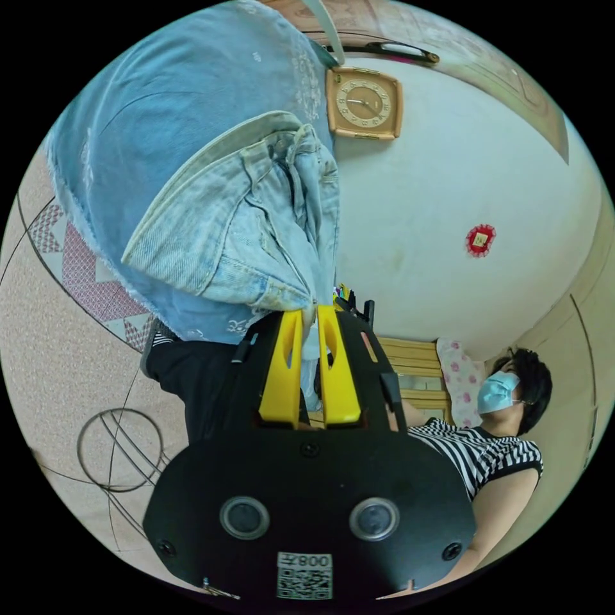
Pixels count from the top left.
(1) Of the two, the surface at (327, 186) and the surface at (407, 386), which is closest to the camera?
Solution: the surface at (327, 186)
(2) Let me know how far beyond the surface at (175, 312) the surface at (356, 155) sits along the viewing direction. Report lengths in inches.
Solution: 19.0 inches
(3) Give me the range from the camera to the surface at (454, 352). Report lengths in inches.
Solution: 81.8 inches
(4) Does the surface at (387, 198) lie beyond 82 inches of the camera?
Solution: no
